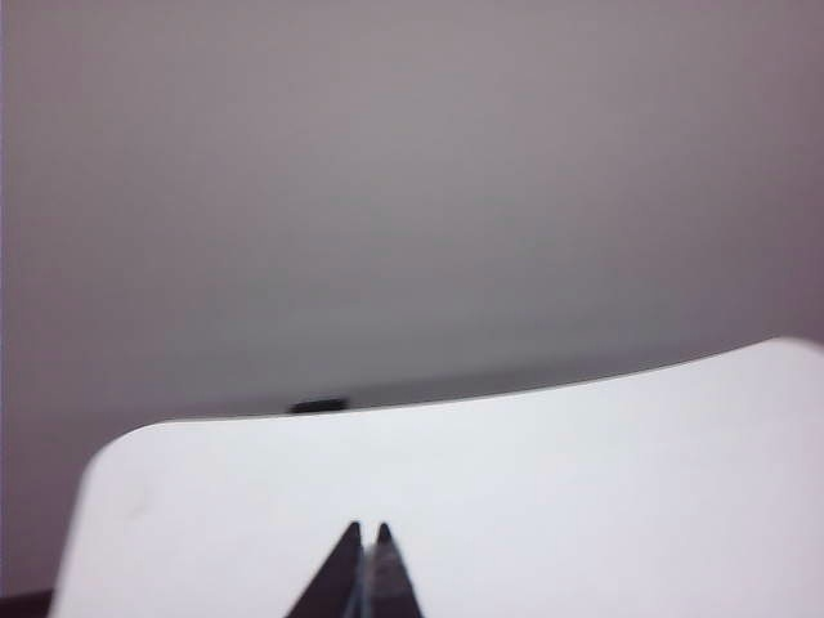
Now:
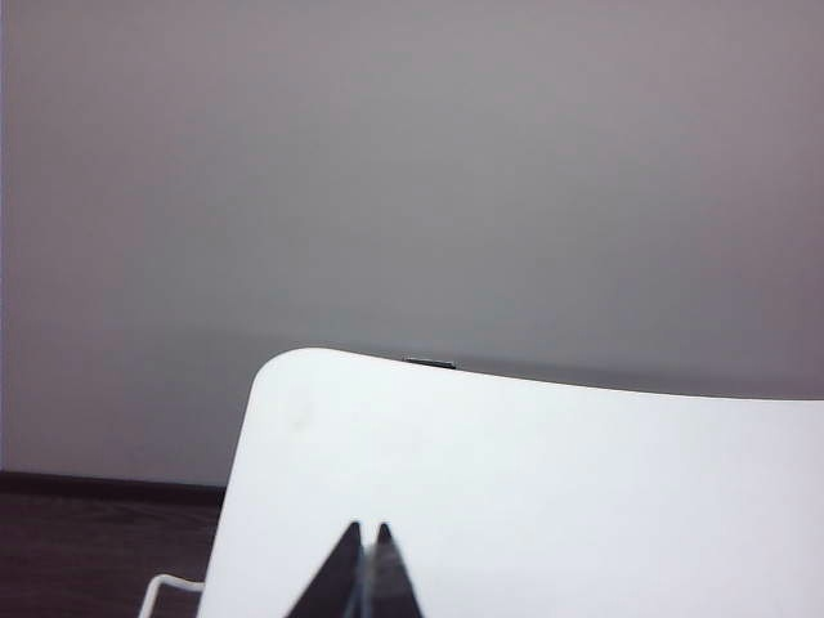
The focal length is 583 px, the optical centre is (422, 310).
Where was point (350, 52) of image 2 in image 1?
[164, 114]
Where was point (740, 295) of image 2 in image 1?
[595, 284]
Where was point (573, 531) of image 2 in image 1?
[428, 555]
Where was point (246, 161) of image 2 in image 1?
[77, 238]
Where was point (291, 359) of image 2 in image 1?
[129, 442]
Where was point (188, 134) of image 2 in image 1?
[7, 221]
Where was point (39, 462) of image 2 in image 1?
out of view
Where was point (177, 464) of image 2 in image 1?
hidden
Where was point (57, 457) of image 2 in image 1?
out of view
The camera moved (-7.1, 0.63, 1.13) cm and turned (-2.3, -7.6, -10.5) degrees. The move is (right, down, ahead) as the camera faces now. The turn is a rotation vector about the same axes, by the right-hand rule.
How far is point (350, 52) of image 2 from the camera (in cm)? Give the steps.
Same point in image 1: (164, 114)
Lens distortion: small
Corrected for the turn = (164, 114) rotated by (2.3, 7.6, 10.5) degrees = (288, 61)
Shift in x = 288 - 350 = -62 px
Pixels from centre = 288 - 422 = -134 px
Depth = (focal length · move right - pixels from centre · move ahead) / shift = (583 · (-7.1) - (-134) · 1.13) / (-62) = (-4139.3 - (-151.42)) / (-62) = -3987.88 / (-62) = 64.3 cm
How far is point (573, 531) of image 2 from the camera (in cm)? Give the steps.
Same point in image 1: (428, 555)
Lens distortion: small
Corrected for the turn = (428, 555) rotated by (2.3, 7.6, 10.5) degrees = (462, 533)
Shift in x = 462 - 573 = -111 px
Pixels from centre = 462 - 422 = 40 px
Depth = (focal length · move right - pixels from centre · move ahead) / shift = (583 · (-7.1) - 40 · 1.13) / (-111) = (-4139.3 - 45.2) / (-111) = -4184.5 / (-111) = 37.7 cm
